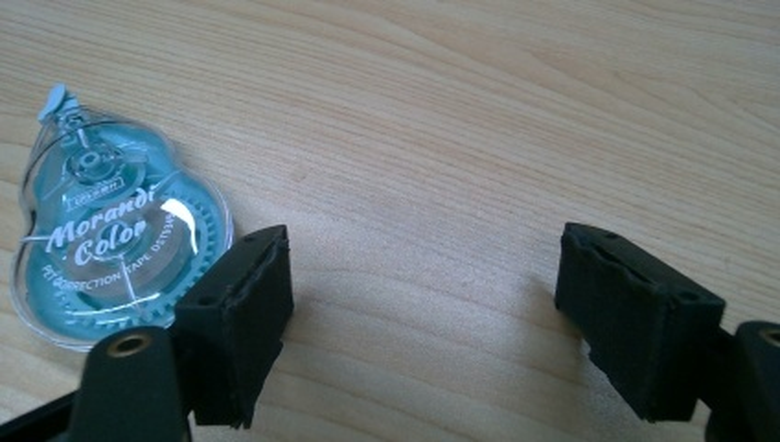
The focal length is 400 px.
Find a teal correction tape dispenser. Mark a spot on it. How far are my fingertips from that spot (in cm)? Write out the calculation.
Where the fingertips would meet: pixel (420, 244), depth ≈ 11.2 cm
Teal correction tape dispenser: pixel (127, 234), depth ≈ 9.8 cm
Forward = object depth - fingertip depth = 9.8 - 11.2 = -1.4 cm
Right of the fingertips ≈ -7.3 cm
Down from the fingertips ≈ -0.3 cm
Distance = √(forward² + right² + down²) = √((-1.4)² + (-7.3)² + (-0.3)²) = 7.4 cm
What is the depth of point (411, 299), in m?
0.108
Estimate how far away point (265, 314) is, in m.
0.074
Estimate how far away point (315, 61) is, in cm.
15.4
